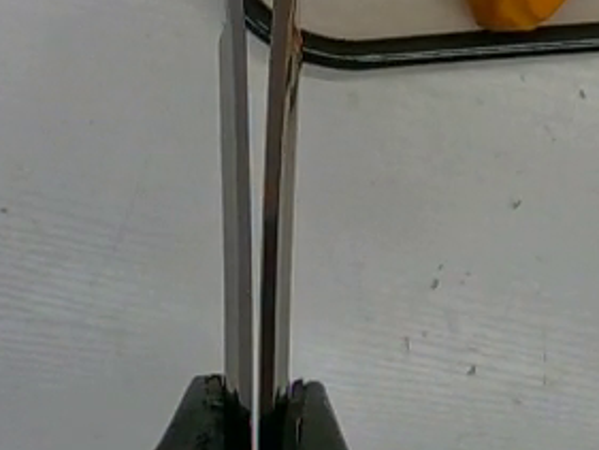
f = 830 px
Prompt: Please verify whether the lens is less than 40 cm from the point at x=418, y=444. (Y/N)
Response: Y.

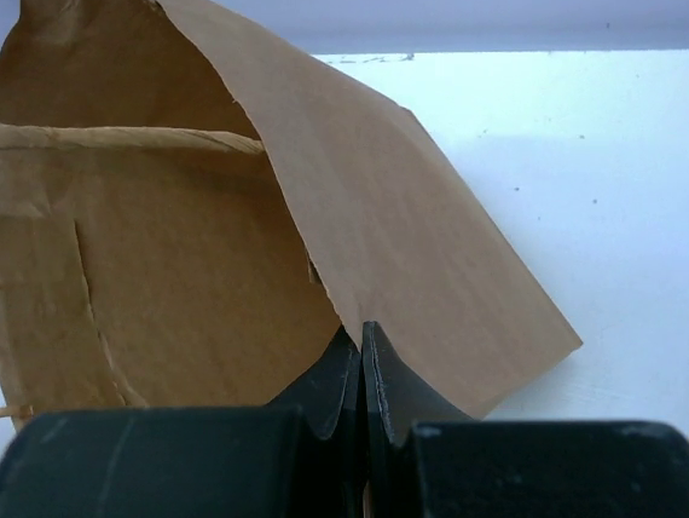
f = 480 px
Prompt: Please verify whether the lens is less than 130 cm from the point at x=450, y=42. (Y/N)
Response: Y.

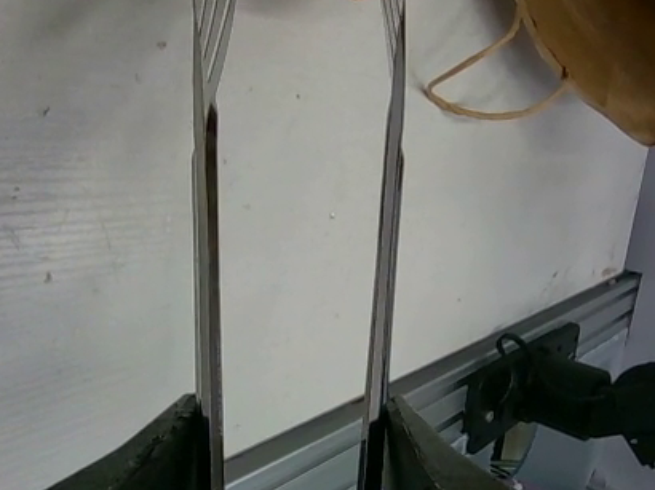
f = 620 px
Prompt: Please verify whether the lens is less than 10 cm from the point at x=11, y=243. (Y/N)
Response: N.

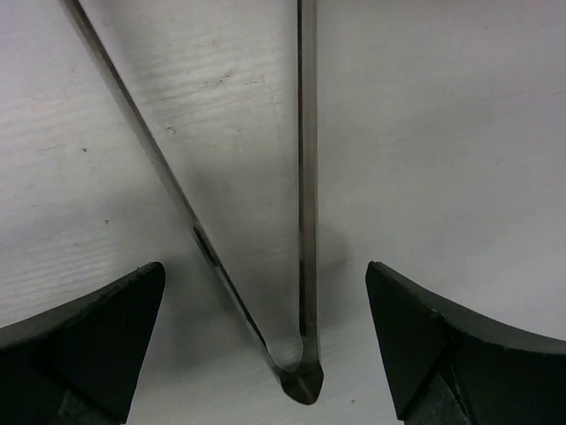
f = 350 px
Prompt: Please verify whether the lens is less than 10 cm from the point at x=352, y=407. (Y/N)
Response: N.

